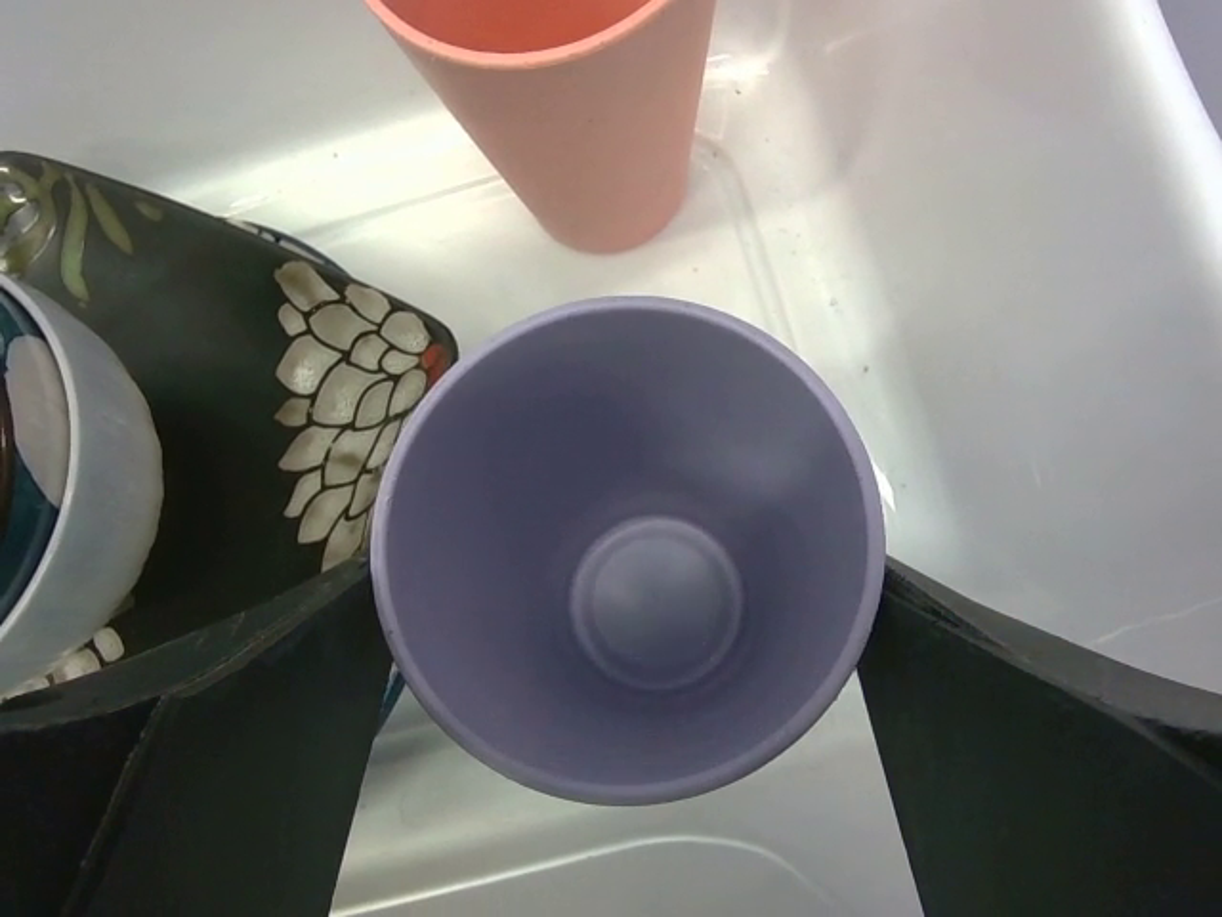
The purple cup at [631, 553] is roughly 3.4 inches across.
Comparing the orange cup at [575, 94] and the dark floral plate at [281, 373], the more distant object is the dark floral plate.
